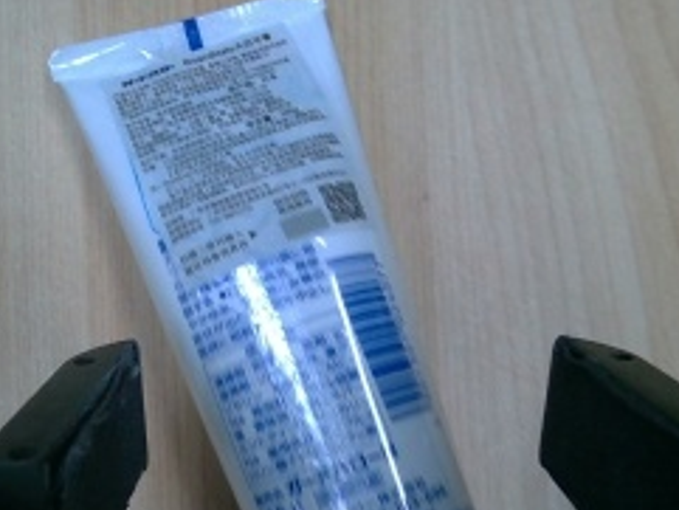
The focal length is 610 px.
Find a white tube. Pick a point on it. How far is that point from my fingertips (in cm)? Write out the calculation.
Where the fingertips would meet: pixel (340, 367), depth ≈ 11.2 cm
White tube: pixel (288, 345), depth ≈ 10.8 cm
Forward = object depth − fingertip depth = 10.8 − 11.2 = -0.4 cm
Right of the fingertips ≈ -0.9 cm
Down from the fingertips ≈ -0.4 cm
Straight-line distance = √(forward² + right² + down²) = √((-0.4)² + (-0.9)² + (-0.4)²) = 1.1 cm
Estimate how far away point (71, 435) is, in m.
0.069
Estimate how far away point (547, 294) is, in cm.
14.5
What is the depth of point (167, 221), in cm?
11.7
